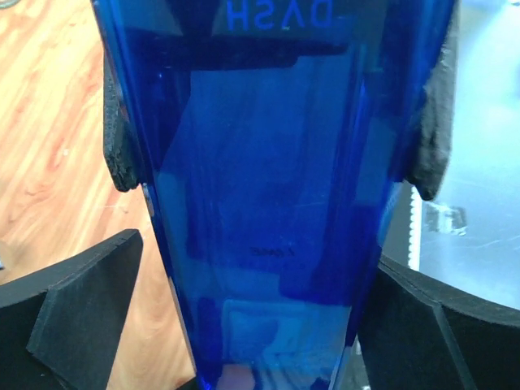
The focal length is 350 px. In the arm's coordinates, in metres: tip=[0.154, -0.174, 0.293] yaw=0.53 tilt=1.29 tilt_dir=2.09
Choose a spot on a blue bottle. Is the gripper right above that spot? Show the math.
Blue bottle: at (271, 85)
Going straight down, the gripper lands at: (239, 242)
Error right in the image ≈ 0.003 m
Error up in the image ≈ 0.003 m
Image right, in the arm's axes = (cos(yaw), sin(yaw)) = (cos(0.53), sin(0.53)) = (0.863, 0.506)
Image up, in the arm's axes = (-sin(yaw), cos(yaw)) = (-0.506, 0.863)
Move = error right * image right + error up * image up = 0.003 * (0.863, 0.506) + 0.003 * (-0.506, 0.863) = (0.001, 0.004) m
Target = tip + move = (0.154, -0.174) + (0.001, 0.004) = (0.155, -0.170) m
Length of the move = sqrt(0.001^2 + 0.004^2) = 0.004 m
Lined up (within 0.02 m)? 0.004 < 0.02, so yes
